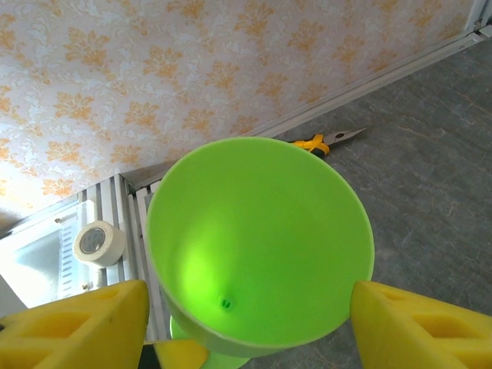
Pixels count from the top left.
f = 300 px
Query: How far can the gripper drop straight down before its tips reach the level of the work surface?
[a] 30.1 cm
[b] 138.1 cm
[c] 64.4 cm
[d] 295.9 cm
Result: [a]
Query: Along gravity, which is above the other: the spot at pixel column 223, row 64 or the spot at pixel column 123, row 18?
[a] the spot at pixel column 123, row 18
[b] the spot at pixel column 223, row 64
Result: [a]
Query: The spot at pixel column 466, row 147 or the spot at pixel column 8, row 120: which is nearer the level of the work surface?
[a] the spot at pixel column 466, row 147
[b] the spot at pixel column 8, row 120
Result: [a]
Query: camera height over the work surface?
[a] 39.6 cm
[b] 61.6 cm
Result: [a]
